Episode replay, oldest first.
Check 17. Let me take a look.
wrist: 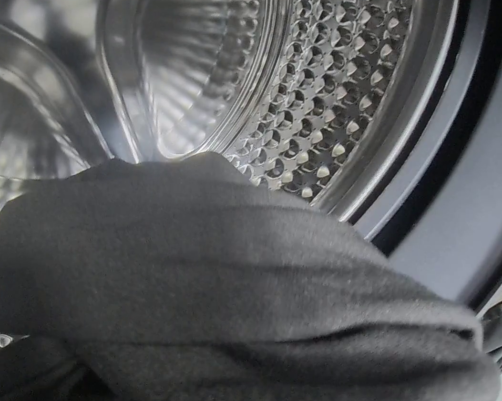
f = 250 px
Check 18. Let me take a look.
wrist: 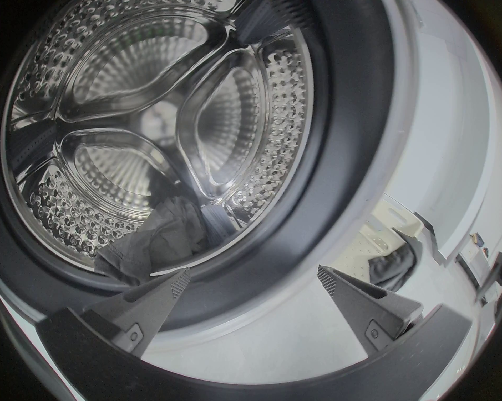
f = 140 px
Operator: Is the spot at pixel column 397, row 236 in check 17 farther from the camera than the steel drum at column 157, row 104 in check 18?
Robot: no
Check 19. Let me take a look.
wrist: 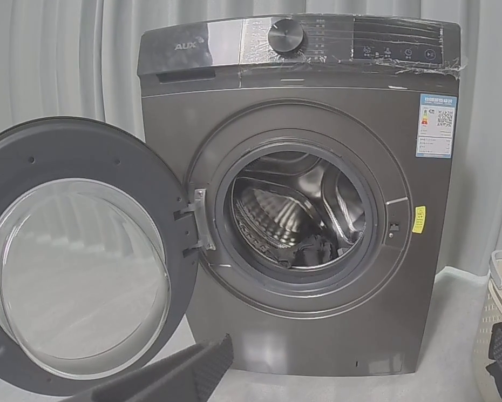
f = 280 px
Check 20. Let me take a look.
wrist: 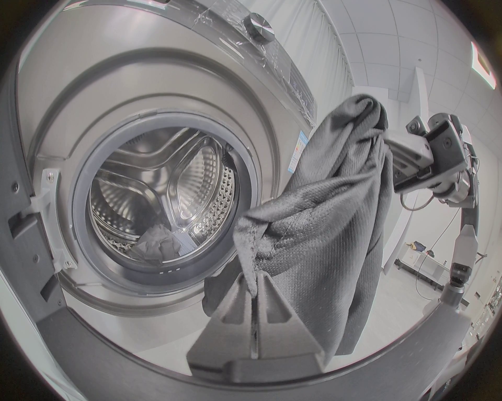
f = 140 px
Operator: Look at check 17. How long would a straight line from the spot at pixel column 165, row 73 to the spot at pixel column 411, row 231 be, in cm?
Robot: approximately 26 centimetres
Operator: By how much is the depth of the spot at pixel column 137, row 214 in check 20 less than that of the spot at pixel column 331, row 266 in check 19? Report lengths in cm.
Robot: 24 centimetres
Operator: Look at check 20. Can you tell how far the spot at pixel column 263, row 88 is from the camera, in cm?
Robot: approximately 19 centimetres
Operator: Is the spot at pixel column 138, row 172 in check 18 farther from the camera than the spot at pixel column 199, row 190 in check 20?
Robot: no
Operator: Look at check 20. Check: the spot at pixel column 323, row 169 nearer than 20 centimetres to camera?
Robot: yes
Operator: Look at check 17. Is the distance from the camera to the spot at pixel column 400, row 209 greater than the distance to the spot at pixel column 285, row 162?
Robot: no
